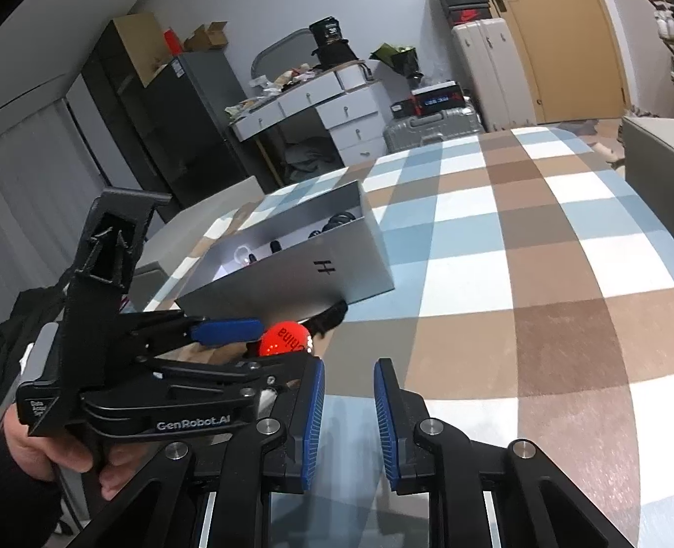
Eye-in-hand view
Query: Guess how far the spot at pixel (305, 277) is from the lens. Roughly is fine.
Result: 229 mm or so.
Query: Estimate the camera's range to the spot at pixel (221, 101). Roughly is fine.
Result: That's 1846 mm.
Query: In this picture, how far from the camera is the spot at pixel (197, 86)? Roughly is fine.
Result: Approximately 1657 mm.
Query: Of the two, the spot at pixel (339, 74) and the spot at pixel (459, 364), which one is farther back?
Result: The spot at pixel (339, 74).
